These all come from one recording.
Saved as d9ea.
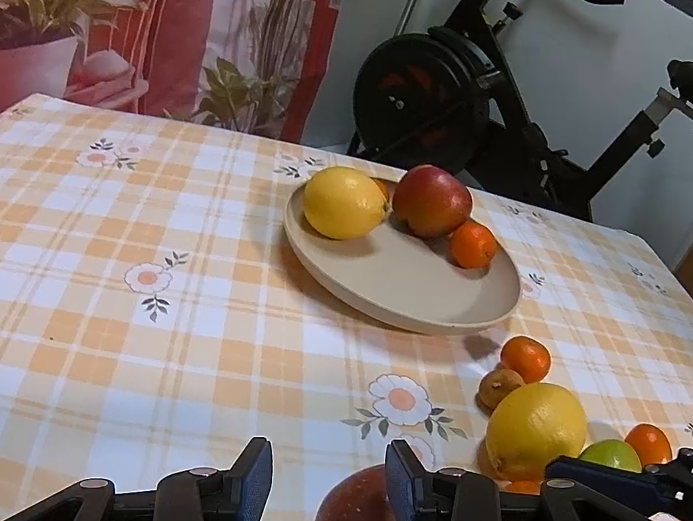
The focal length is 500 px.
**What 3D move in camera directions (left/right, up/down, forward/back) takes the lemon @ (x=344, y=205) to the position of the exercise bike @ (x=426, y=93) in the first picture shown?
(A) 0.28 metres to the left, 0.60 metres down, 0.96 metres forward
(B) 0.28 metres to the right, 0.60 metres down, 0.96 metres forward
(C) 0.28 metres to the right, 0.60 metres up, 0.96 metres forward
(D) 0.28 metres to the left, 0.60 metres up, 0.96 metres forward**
(C) 0.28 metres to the right, 0.60 metres up, 0.96 metres forward

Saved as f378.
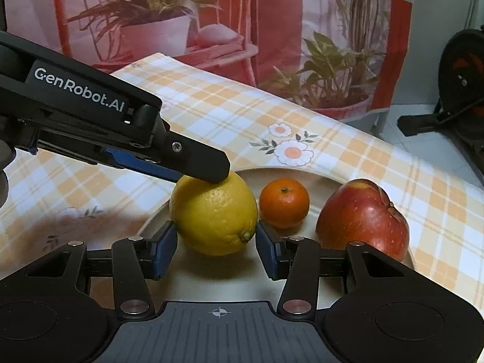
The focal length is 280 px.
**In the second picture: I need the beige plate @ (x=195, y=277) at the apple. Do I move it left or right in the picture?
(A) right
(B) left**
(A) right

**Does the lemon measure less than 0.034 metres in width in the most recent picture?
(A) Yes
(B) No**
(B) No

